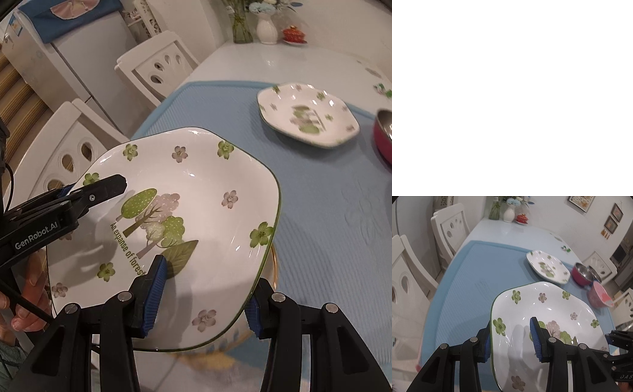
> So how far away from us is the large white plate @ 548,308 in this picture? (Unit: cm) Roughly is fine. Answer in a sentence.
It's roughly 16 centimeters from the lens.
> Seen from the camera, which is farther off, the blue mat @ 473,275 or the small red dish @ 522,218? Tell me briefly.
Farther: the small red dish
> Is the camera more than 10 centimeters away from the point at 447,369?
no
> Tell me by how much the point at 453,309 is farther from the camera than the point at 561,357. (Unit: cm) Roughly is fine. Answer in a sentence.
I'd say 15 centimeters.
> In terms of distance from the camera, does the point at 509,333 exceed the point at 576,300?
no
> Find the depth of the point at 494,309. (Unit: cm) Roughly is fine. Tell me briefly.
Maybe 11 centimeters.
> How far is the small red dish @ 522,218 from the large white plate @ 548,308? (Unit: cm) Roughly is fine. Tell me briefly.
approx 83 centimeters
